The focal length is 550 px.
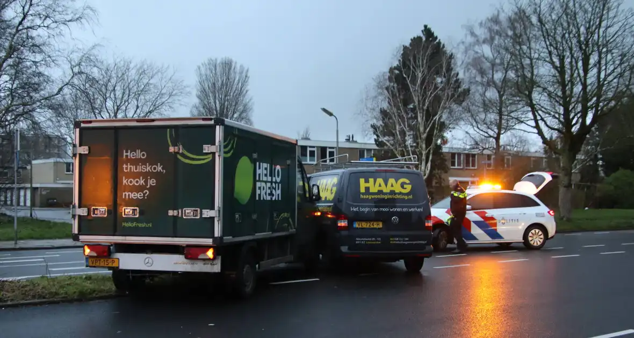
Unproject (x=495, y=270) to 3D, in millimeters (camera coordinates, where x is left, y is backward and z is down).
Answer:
(-3672, -11297, 2088)

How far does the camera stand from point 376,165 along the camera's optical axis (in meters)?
13.2

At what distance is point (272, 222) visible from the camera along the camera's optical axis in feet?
29.5

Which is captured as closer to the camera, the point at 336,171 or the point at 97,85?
the point at 336,171

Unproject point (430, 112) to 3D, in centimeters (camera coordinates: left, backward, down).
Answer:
(-840, -4069, -417)

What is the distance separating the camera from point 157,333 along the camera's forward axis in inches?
243

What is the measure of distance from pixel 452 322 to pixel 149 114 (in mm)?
36798

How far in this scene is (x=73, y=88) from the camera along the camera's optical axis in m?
26.3

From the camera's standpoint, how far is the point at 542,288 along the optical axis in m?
9.07

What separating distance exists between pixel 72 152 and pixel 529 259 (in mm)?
10361

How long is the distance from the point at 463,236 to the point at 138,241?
31.5 feet

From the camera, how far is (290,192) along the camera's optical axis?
9758 mm

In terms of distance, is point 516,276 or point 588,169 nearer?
point 516,276

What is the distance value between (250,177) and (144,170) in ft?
4.93

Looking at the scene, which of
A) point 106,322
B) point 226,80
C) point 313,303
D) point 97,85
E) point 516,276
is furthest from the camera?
point 226,80

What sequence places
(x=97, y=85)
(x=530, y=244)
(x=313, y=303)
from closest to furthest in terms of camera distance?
1. (x=313, y=303)
2. (x=530, y=244)
3. (x=97, y=85)

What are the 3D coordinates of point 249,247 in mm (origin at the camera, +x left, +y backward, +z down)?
(1008, -8195, 1169)

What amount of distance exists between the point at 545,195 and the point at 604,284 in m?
36.3

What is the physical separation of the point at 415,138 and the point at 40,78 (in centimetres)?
2660

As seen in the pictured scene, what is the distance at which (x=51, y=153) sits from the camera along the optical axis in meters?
40.2

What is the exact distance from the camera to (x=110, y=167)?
7699 millimetres

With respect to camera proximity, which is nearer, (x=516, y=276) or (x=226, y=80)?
(x=516, y=276)

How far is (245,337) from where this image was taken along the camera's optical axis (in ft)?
19.6
